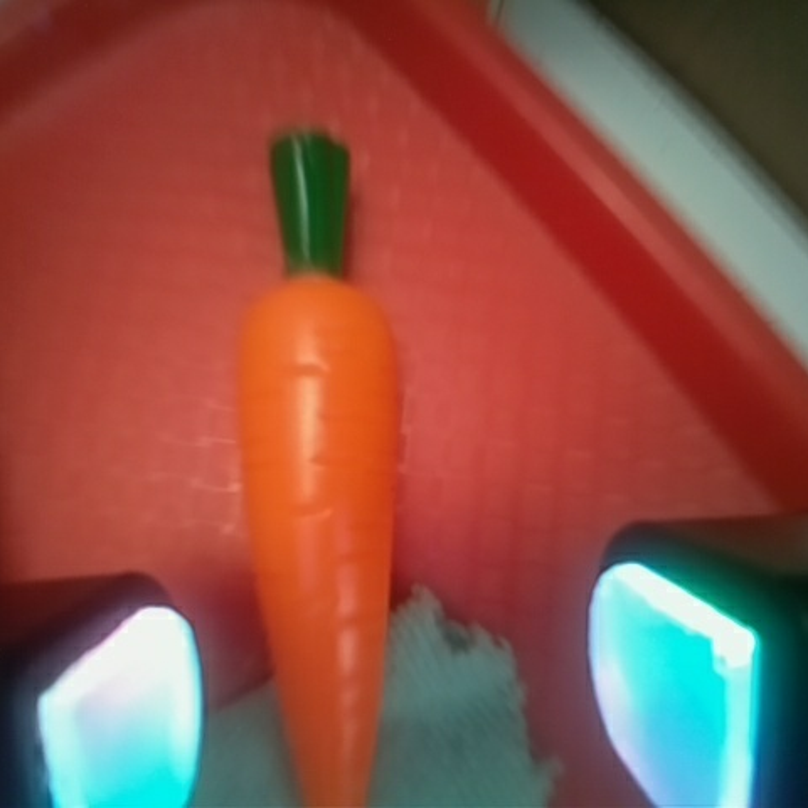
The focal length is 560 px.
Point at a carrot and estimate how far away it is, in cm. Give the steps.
Location: (318, 505)
Edge pixels: (243, 467), (396, 467)
Size in pixels = 396 - 243 = 153 px
True size ≈ 2.9 cm
Distance = focal length * true size / size in pixels = 560 * 2.9 / 153 = 10.6 cm
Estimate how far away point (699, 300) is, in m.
0.114
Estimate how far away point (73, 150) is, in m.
0.132
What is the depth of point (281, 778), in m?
0.098
